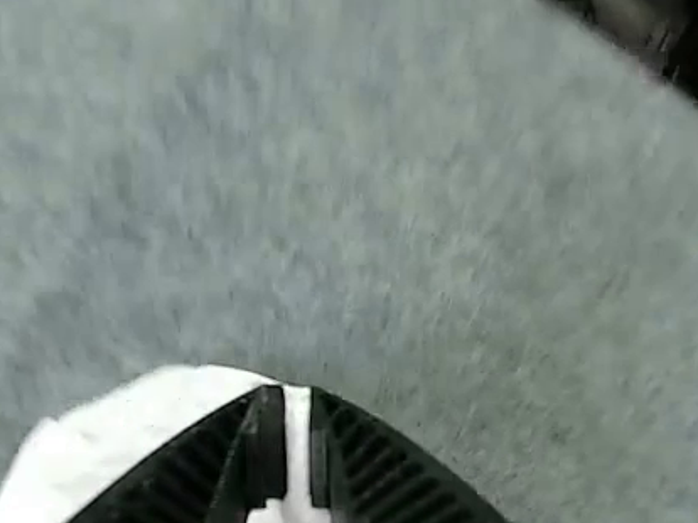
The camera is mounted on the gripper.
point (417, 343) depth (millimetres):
279
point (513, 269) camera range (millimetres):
293
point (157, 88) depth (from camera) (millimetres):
273
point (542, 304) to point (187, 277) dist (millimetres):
133
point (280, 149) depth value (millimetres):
280
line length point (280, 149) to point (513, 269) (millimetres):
98
